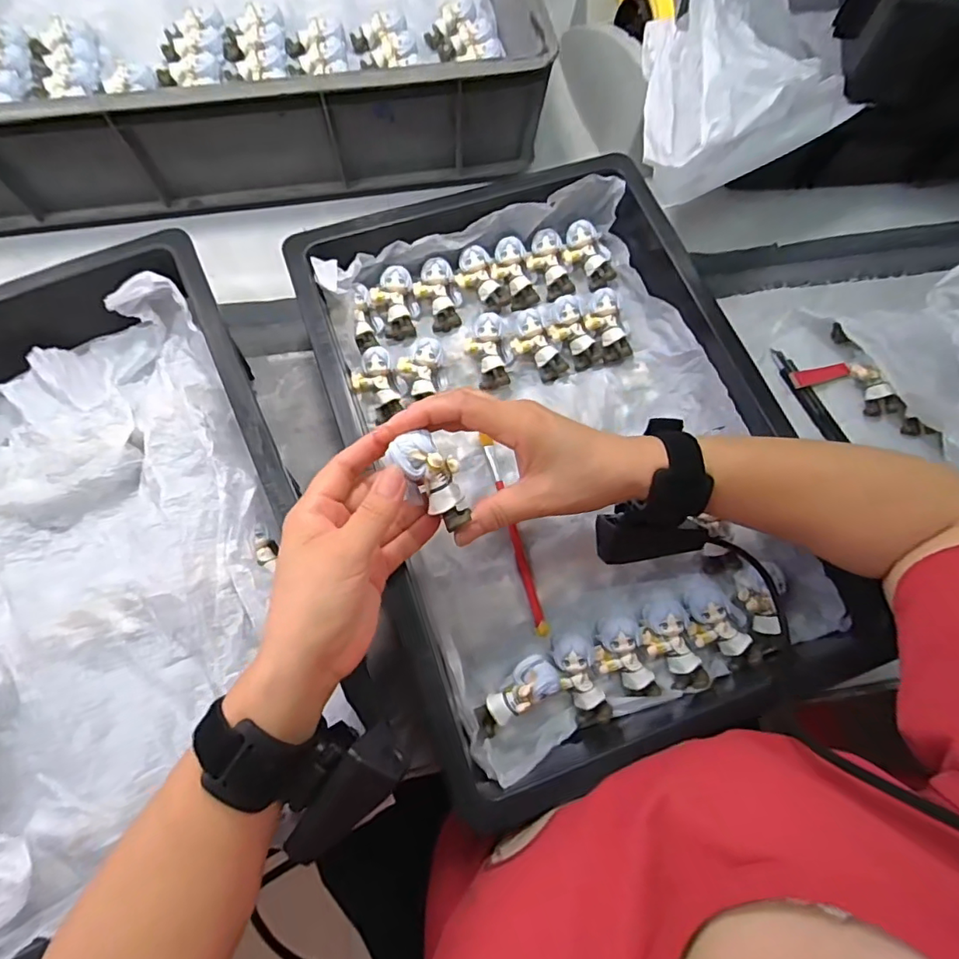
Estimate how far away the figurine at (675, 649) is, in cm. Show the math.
Edge pixels: (653, 598), (689, 692)
True span ≈ 7.1 cm
Apparent span = √((689 − 653)² + (692 − 598)²) = 101 px
Focal length ≈ 530 px
Depth = focal length × true span ÷ apparent span = 530 × 7.1 ÷ 101 = 37.3 cm
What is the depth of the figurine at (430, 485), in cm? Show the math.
Edge pixels: (398, 436), (469, 522)
True span ≈ 6.2 cm
Apparent span = √((469 − 398)² + (522 − 436)²) = 112 px
Depth = focal length × true span ÷ apparent span = 530 × 6.2 ÷ 112 = 29.3 cm
